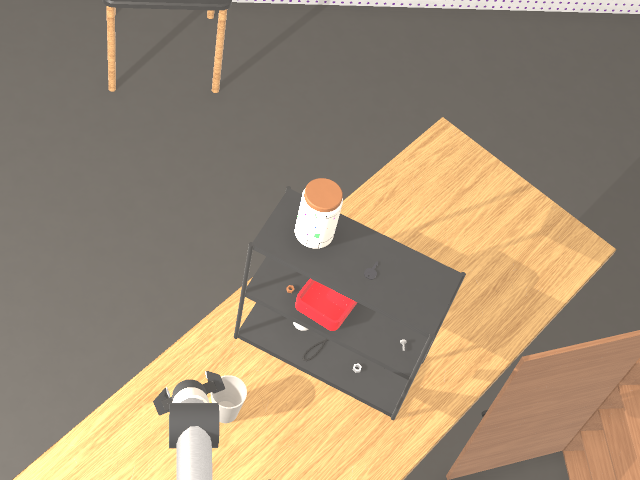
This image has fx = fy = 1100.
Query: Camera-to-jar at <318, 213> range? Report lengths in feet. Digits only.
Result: 7.5
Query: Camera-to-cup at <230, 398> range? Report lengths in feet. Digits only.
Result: 8.6
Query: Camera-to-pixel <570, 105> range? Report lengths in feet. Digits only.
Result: 14.3
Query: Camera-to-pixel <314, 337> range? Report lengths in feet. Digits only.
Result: 9.0
